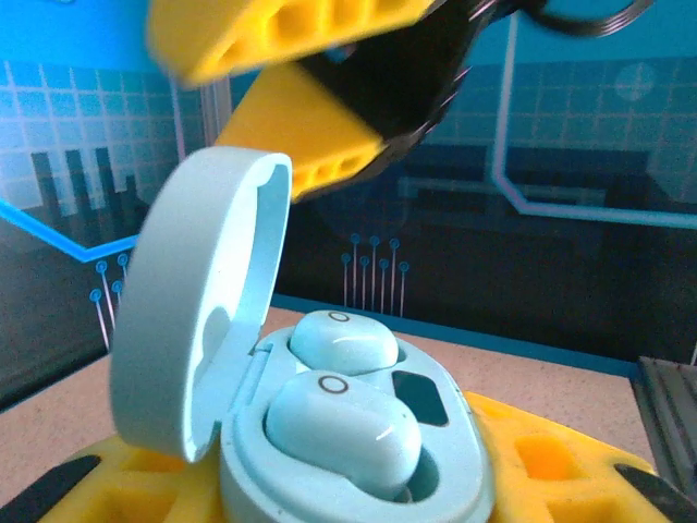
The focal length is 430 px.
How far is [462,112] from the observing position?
621mm

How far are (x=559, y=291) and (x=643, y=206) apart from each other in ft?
0.524

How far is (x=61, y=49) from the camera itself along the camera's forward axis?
541 mm

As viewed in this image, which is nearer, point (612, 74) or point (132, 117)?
point (612, 74)

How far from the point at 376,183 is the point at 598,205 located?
32.9 cm

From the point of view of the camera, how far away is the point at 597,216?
0.586m

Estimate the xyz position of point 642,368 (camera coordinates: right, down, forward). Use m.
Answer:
(0.414, 0.152, 0.592)

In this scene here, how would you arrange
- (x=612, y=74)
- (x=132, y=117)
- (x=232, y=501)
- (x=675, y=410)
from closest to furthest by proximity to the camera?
(x=232, y=501) < (x=675, y=410) < (x=612, y=74) < (x=132, y=117)

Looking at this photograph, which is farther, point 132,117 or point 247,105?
point 132,117

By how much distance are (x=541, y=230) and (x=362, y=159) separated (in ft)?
1.766

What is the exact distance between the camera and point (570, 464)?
2.33 inches

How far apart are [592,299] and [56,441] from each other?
713 millimetres

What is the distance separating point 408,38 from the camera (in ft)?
0.464

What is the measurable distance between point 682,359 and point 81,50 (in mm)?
930

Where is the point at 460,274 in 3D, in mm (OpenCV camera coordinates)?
(183, 21, 693)

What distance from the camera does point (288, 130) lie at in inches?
6.01

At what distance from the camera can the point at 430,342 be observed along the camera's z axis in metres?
0.663

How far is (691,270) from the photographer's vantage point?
55.8 centimetres

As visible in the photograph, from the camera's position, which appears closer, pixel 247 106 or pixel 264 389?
pixel 264 389

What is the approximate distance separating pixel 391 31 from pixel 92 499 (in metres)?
0.151

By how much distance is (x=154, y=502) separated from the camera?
5.2 cm

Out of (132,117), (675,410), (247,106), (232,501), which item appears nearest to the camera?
(232,501)

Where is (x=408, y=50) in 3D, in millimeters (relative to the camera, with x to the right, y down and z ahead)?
(21, -72, 144)
